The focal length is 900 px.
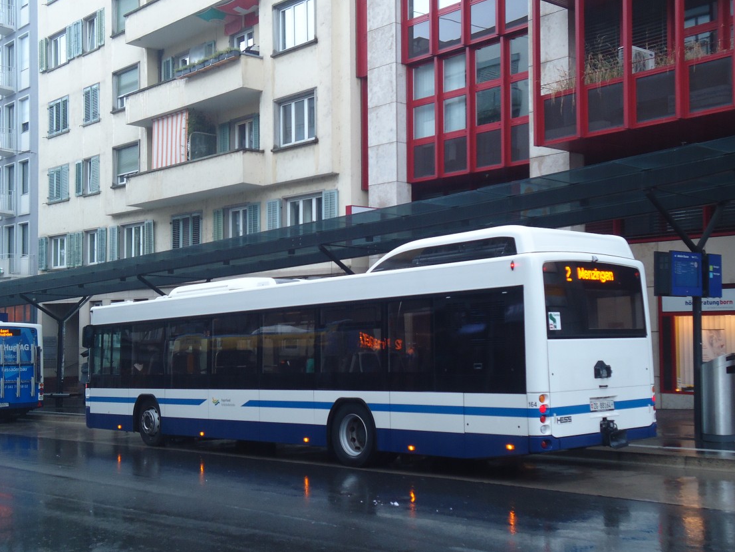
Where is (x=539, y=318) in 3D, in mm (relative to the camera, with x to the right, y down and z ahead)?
(2037, 504, 10642)

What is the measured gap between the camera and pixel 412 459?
46.4 ft

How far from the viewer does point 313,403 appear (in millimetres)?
13782

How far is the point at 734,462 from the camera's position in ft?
38.0

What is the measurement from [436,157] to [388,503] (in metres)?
15.7

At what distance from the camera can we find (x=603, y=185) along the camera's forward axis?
534 inches

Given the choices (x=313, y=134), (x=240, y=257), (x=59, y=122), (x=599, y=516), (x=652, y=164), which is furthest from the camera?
(x=59, y=122)

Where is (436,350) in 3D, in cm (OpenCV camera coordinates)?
(91, 99, 1193)

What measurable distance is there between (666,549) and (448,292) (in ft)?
16.4

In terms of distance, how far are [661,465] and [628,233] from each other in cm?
982

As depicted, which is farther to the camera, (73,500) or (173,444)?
(173,444)

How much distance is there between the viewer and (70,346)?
136 feet

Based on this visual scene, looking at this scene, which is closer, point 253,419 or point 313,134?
point 253,419

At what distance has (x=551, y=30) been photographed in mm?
21085

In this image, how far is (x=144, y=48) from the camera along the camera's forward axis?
3457cm

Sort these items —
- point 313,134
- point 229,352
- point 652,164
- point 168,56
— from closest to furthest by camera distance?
1. point 652,164
2. point 229,352
3. point 313,134
4. point 168,56

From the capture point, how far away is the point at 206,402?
52.4ft

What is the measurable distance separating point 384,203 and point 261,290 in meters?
10.8

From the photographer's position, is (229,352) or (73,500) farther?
(229,352)

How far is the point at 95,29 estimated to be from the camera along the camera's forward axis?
3807cm

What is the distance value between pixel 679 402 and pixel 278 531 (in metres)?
14.2

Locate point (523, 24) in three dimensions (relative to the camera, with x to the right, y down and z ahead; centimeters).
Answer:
(387, -623, 2245)

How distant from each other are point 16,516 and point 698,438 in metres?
9.42
